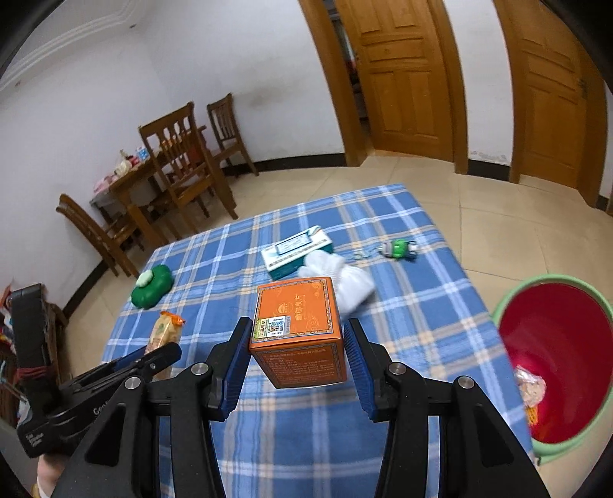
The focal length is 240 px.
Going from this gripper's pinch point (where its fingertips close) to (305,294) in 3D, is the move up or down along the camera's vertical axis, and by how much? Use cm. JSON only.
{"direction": "up", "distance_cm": 2.0}

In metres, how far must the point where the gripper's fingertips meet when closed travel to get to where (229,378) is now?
0.061

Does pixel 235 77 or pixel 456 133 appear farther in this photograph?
pixel 235 77

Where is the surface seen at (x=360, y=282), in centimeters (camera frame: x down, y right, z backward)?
(1.8, 5.5, -21.5)

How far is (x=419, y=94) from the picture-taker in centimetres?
130.6

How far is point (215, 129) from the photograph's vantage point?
2.088 metres

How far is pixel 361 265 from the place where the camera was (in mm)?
280

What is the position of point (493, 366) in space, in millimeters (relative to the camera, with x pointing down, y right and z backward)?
(91, 169, -142)

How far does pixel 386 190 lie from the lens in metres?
0.388

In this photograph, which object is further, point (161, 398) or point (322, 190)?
point (322, 190)

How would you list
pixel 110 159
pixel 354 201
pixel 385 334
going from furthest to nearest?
pixel 110 159 > pixel 354 201 > pixel 385 334

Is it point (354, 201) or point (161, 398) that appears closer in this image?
point (161, 398)

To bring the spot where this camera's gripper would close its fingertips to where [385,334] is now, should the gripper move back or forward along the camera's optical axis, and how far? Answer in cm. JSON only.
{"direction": "forward", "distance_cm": 7.8}

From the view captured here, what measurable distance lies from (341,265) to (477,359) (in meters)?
0.161

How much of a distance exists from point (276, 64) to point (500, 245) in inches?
77.74

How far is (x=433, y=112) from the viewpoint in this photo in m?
1.335

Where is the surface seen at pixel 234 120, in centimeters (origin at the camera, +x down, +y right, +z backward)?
(-135.7, -63.5, -190.5)

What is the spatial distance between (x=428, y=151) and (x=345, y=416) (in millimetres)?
2051

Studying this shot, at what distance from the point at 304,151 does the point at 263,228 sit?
5.943 feet

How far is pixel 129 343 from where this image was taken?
0.292 metres

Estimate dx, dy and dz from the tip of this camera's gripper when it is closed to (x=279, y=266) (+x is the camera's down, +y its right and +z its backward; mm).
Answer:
(-31, -28, -165)

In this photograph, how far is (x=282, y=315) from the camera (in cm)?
11.5

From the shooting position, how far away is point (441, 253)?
9.96 inches

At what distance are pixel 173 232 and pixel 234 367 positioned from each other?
6.223 ft

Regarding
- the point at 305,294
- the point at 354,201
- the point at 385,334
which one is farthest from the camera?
the point at 354,201

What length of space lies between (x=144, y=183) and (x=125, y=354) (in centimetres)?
263.3

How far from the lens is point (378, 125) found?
1785 millimetres
